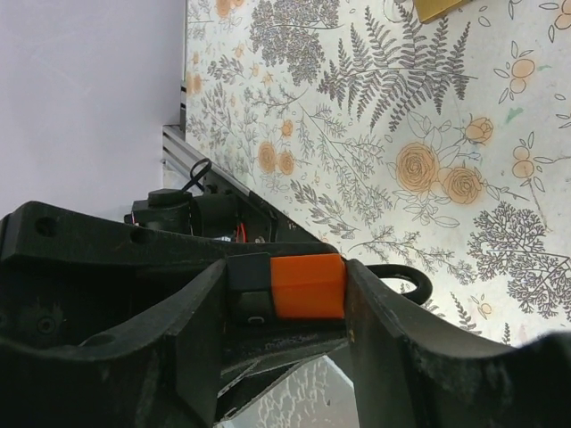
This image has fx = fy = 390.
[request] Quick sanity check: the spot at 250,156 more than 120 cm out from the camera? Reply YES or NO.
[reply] NO
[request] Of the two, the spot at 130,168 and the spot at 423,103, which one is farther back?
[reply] The spot at 130,168
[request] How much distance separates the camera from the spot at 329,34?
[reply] Approximately 35.8 cm
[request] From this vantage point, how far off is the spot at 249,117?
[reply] Approximately 49.5 cm
